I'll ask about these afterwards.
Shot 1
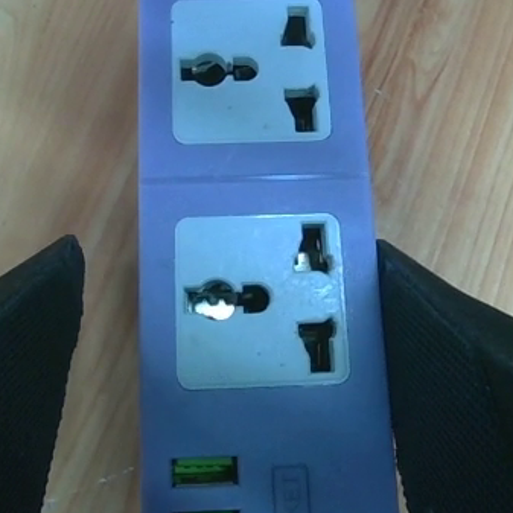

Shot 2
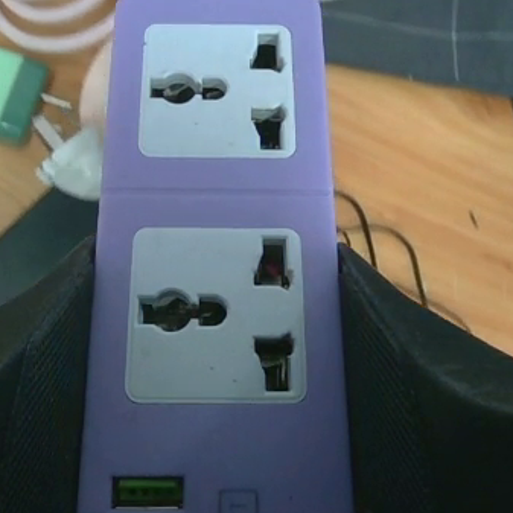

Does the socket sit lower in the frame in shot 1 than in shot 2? yes
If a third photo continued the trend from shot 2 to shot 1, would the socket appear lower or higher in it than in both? lower
